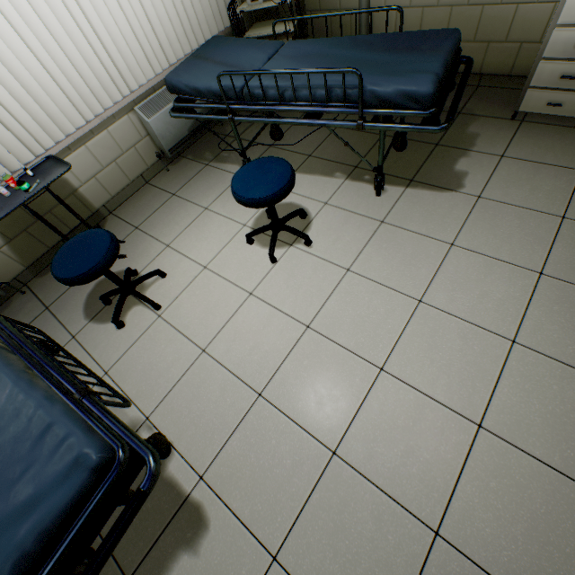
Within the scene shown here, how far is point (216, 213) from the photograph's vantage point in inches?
103

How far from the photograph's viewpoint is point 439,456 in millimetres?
1344

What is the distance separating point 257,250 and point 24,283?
7.26ft

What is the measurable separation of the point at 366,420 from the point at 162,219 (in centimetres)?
243

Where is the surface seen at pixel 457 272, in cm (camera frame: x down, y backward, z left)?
(-9, -182, -108)

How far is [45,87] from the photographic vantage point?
216cm

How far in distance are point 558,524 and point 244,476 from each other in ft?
4.40

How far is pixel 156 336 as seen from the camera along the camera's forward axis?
2.04 m

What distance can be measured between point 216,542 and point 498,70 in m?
4.14

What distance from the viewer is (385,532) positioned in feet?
4.08

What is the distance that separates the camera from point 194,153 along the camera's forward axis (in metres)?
3.27

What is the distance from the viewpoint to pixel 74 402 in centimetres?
108

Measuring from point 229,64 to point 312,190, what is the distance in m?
1.12

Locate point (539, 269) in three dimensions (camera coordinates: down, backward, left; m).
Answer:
(-0.11, -1.72, -1.51)

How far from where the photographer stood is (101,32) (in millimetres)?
2273

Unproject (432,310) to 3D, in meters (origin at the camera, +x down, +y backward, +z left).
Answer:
(0.14, -1.72, -0.87)

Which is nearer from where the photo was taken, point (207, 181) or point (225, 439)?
point (225, 439)

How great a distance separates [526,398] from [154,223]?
118 inches

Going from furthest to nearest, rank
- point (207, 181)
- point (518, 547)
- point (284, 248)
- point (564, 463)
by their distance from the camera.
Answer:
point (207, 181), point (284, 248), point (564, 463), point (518, 547)

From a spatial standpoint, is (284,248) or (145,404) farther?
(284,248)

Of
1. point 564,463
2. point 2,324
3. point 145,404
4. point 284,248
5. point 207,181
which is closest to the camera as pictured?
point 564,463

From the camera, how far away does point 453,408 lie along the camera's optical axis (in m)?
1.44
